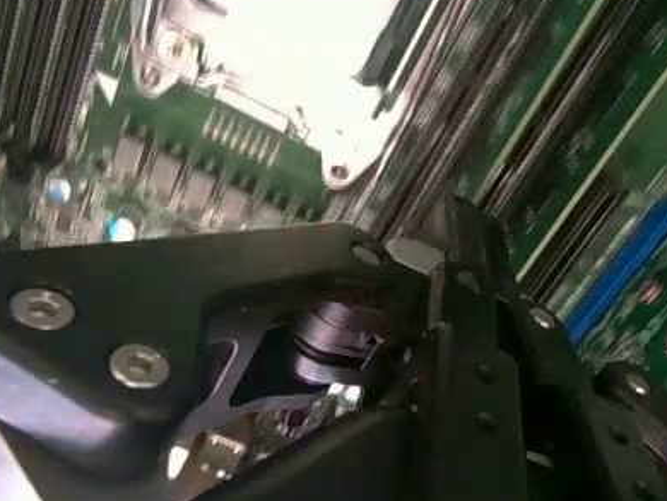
<question>Checking: how far is pixel [11, 219] from my camera right now? I need it in centimeters. A rough figure will do. Tell me briefly.</question>
<answer>About 22 cm.</answer>
<question>Checking: how far is pixel [21, 253] from my camera right now? I need it in centimeters. A rough figure will do. Tell me briefly.</question>
<answer>About 9 cm.</answer>
<question>Checking: how far is pixel [103, 76] from my camera right now? I need it in centimeters. A rough figure will do. Tell me briefly.</question>
<answer>About 19 cm.</answer>
<question>Checking: how far is pixel [375, 48] from my camera right now? I need it in centimeters. A rough figure will do. Tell me briefly.</question>
<answer>About 17 cm.</answer>
<question>Checking: how far is pixel [26, 72] from my camera right now? I need it in centimeters. A rough figure will do. Tell me briefly.</question>
<answer>About 19 cm.</answer>
<question>Checking: how far is pixel [546, 491] from my camera right now? I need it in centimeters. A rough figure will do. Tell me briefly.</question>
<answer>About 9 cm.</answer>
